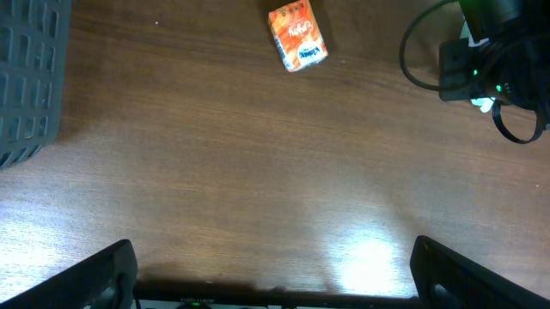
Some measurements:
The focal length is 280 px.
### The orange carton near x=293, y=24 relative to the end effector axis, up/down, as seen from the wrist camera, in mm? No need to be exact. Write numbers in words.
sixty-six millimetres up

### Sideways move to line up with the orange carton near x=293, y=24, please. (in mm) No need to be exact. Write numbers in words.
twenty-two millimetres right

### Along the approach direction, how far is the orange carton near x=293, y=24 past the fingertips, in mm? No need to be exact. Write numbers in words.
three hundred five millimetres

